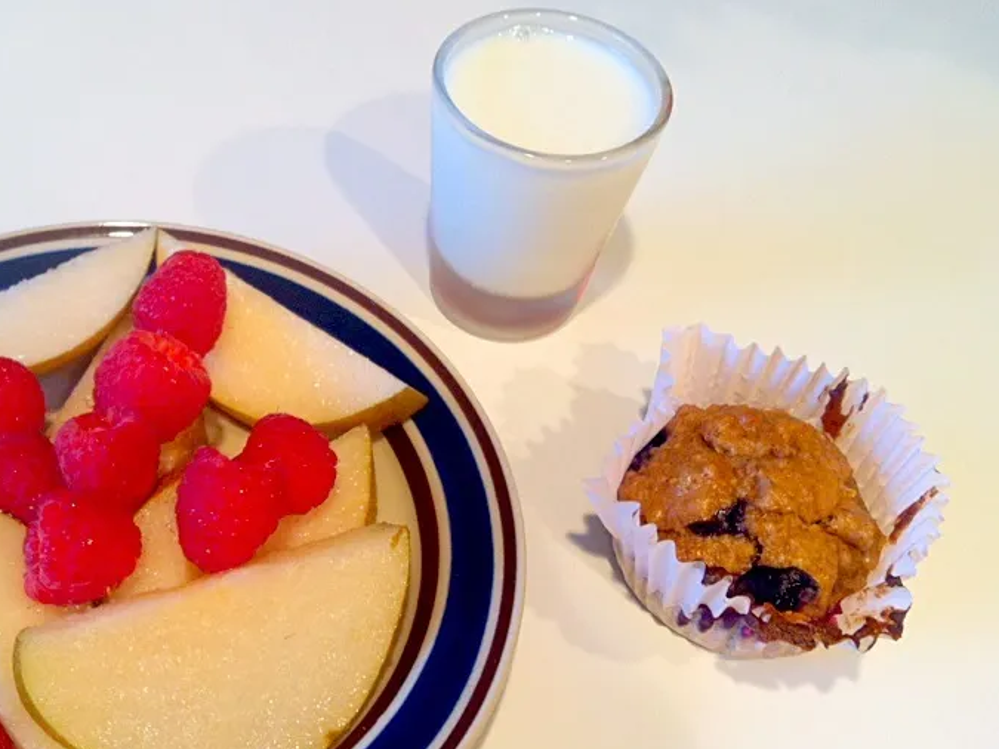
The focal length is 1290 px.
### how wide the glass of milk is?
around 4.8 cm

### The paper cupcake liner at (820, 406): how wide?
around 7.7 cm

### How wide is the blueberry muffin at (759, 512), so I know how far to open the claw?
around 5.3 cm

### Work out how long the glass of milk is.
around 7.7 cm

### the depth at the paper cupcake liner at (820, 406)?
around 29.5 cm

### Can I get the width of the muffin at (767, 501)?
around 6.4 cm

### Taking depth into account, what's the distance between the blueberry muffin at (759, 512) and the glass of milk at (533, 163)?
around 8.8 cm

